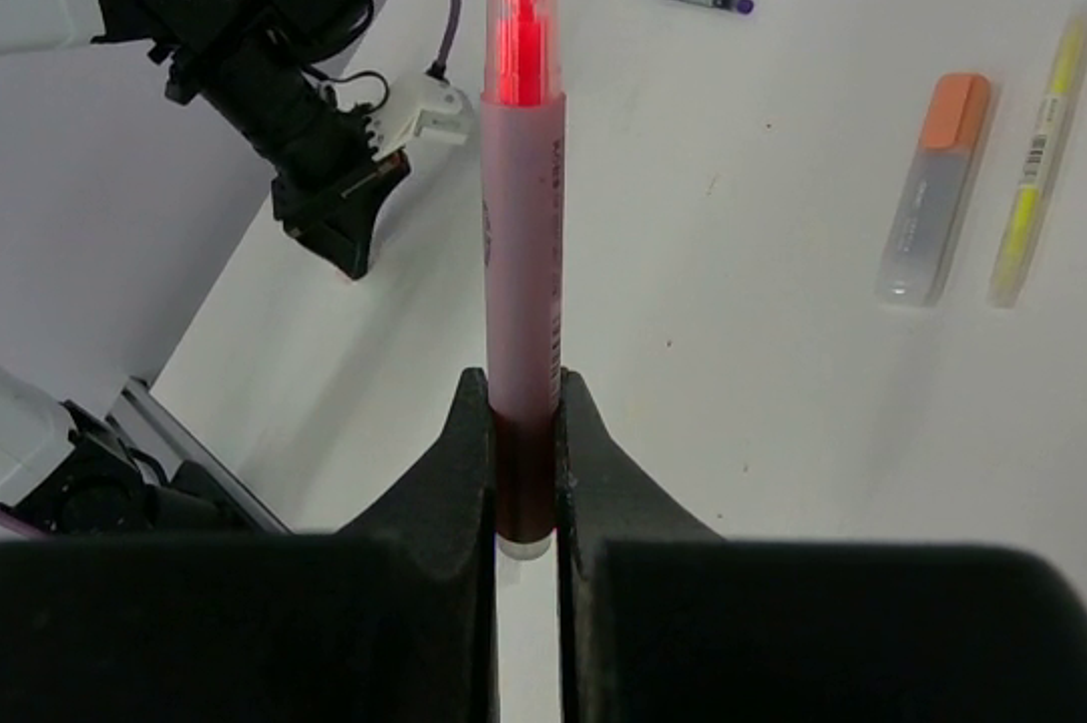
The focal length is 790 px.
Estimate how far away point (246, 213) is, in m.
0.861
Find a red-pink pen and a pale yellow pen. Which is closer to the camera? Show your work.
Red-pink pen: at (525, 105), depth ~ 9.6 cm
Pale yellow pen: at (1063, 77), depth ~ 34.4 cm
Comparison: 9.6 < 34.4
Closer: red-pink pen
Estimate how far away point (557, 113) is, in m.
0.098
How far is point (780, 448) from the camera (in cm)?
35.0
